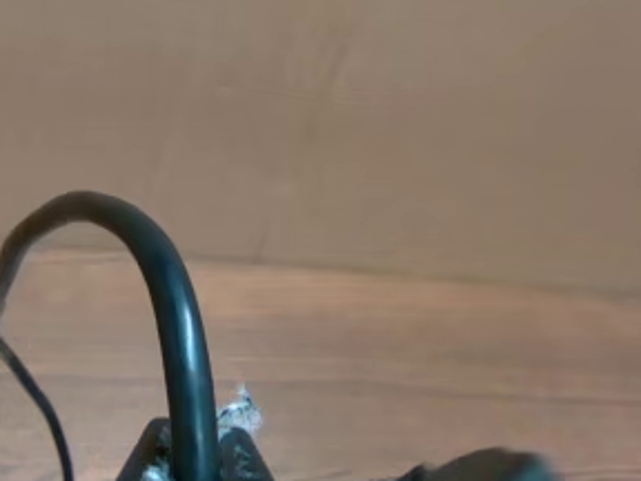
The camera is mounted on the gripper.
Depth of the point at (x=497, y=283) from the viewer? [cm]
Around 97.2 cm.
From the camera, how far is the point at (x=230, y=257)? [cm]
Approximately 82.3 cm.
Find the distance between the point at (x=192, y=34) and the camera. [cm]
61.4 cm or so.
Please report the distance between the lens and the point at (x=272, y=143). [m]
0.722 m or so.
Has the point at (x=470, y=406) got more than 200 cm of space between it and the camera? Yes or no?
No.
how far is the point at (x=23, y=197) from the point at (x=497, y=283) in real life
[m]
They're about 0.598 m apart.
